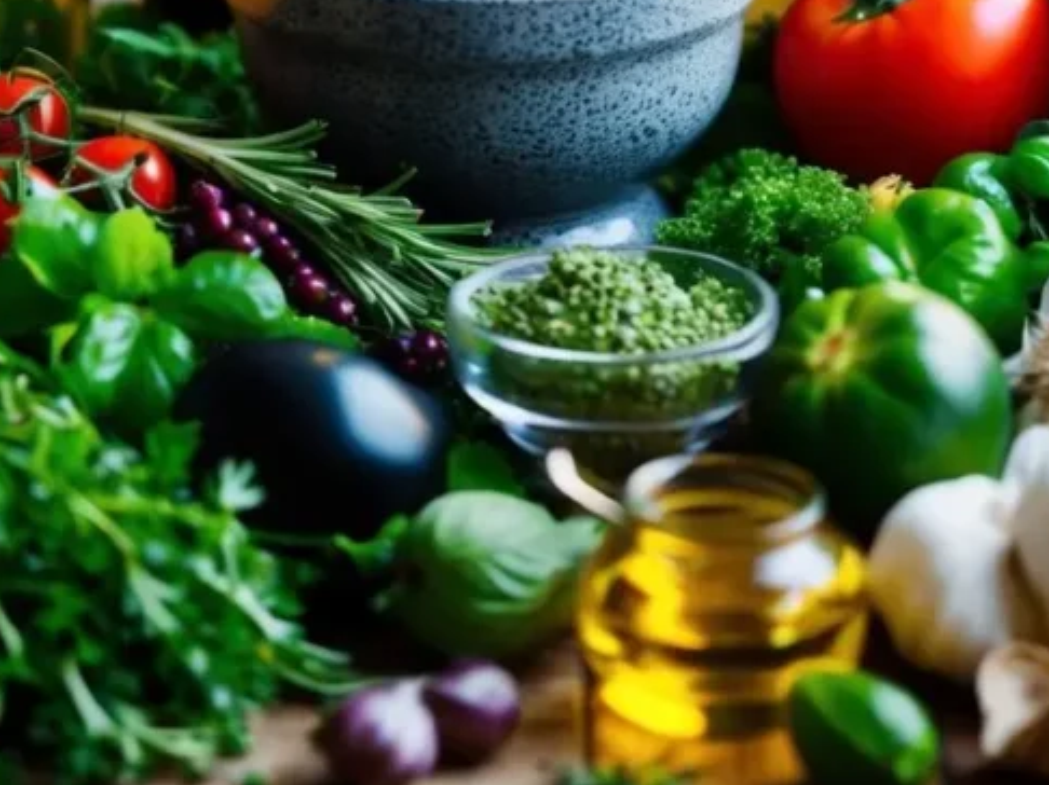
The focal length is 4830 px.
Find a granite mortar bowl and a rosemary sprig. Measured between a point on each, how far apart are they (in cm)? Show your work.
Granite mortar bowl: at (506, 35), depth ~ 121.5 cm
Rosemary sprig: at (327, 212), depth ~ 122.3 cm
Gap in the image plane ~ 6.4 cm
Depth gap = 122.3 - 121.5 = 0.8 cm
Straight-line distance = sqrt(gap in the image plane**2 + depth gap**2) = sqrt(6.4**2 + 0.8**2) = 6.4 cm
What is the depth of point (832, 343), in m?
1.136
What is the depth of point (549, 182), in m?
1.246
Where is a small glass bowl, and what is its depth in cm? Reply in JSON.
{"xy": [609, 382], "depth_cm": 112.7}
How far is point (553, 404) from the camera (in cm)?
113.1
